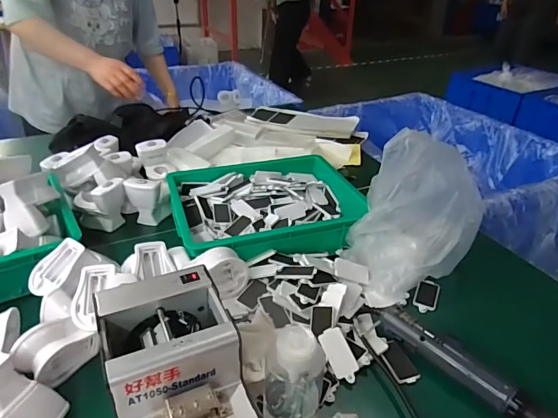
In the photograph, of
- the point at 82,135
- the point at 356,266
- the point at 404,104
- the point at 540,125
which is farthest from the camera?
the point at 540,125

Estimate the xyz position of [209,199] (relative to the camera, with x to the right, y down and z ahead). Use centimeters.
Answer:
(-13.3, -1.9, 77.9)

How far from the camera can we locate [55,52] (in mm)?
977

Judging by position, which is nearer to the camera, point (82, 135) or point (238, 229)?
point (238, 229)

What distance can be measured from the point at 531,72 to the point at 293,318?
2.56 meters

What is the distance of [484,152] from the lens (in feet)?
4.33

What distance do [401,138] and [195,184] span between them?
0.40 meters

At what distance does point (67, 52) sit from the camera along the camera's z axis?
967mm

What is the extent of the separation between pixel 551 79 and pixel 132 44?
231.3cm

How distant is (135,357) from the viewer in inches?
14.41

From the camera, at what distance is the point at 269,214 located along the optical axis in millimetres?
771

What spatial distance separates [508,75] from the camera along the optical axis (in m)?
2.42

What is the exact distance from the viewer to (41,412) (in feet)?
1.44

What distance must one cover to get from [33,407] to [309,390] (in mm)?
299

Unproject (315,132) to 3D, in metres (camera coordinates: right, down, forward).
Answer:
(0.100, -0.210, 1.131)

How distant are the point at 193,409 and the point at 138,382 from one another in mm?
56

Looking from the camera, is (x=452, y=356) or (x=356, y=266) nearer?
(x=452, y=356)

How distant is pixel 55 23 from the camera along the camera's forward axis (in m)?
1.00

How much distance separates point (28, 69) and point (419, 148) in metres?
1.09

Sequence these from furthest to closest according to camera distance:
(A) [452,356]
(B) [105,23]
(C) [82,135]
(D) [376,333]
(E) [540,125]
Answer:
1. (E) [540,125]
2. (B) [105,23]
3. (C) [82,135]
4. (D) [376,333]
5. (A) [452,356]

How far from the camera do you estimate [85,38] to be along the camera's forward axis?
1.08 metres

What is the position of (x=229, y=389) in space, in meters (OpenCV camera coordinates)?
(-0.051, 0.185, 0.418)

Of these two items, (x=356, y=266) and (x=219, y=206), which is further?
(x=219, y=206)
